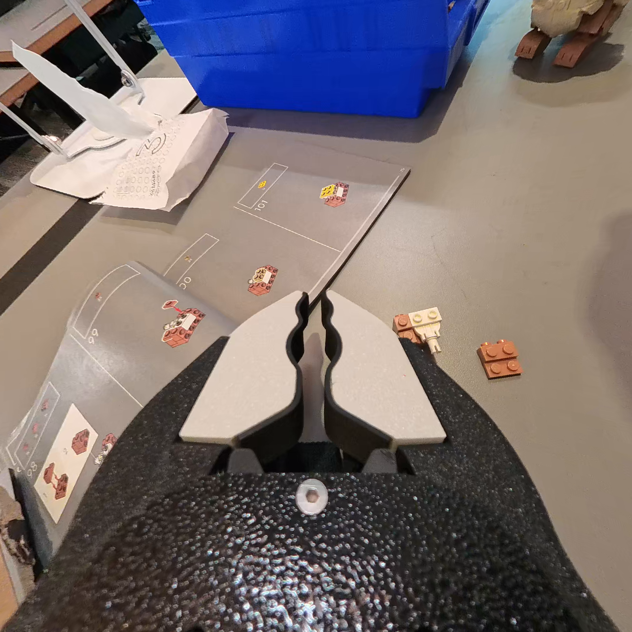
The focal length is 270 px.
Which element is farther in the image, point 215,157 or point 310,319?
point 215,157

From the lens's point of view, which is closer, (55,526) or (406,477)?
(406,477)

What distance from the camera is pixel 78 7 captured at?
12.17 inches

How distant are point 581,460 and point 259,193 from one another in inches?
10.69

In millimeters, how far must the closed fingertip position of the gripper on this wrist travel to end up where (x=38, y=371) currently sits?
233

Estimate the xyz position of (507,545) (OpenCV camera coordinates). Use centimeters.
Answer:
(3.1, 3.8, 4.3)

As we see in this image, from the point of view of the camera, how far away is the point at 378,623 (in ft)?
0.119

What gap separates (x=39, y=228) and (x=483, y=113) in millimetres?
460

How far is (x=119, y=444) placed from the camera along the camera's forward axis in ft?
0.200

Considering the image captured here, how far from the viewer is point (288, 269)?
0.193m

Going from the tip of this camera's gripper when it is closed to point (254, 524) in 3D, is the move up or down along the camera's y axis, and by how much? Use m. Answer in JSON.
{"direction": "down", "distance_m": 0.047}

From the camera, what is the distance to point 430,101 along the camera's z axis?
9.55 inches

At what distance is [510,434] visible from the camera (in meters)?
0.128

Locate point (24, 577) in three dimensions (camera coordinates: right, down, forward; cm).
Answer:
(-14.4, 12.9, 13.1)

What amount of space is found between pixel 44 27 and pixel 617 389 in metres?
1.945

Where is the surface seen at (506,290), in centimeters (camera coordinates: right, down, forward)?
(11.3, -1.5, 15.7)

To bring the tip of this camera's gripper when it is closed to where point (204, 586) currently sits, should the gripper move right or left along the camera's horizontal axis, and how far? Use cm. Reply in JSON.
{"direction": "left", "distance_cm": 1.6}

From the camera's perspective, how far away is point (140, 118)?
0.306m

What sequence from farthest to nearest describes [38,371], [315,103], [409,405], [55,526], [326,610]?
[315,103]
[38,371]
[55,526]
[409,405]
[326,610]

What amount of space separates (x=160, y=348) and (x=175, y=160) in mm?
191

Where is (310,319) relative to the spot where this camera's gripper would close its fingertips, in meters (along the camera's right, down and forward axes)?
(-0.003, 0.013, 0.034)

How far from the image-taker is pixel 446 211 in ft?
0.621

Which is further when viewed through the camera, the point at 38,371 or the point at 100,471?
the point at 38,371

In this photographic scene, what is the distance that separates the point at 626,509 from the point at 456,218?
0.168m

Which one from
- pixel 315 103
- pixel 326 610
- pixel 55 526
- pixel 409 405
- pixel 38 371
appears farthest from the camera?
pixel 315 103

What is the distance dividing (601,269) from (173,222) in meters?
0.318

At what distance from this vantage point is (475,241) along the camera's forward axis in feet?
0.573
